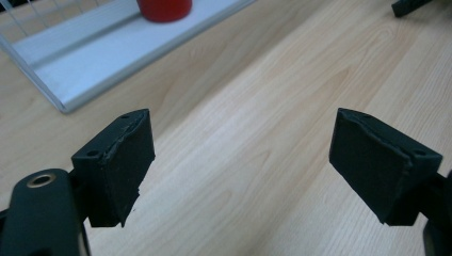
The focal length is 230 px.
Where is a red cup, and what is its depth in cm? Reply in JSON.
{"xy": [166, 14], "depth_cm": 29.5}
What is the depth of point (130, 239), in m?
0.17
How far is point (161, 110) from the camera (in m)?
0.24
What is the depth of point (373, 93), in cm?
24.1
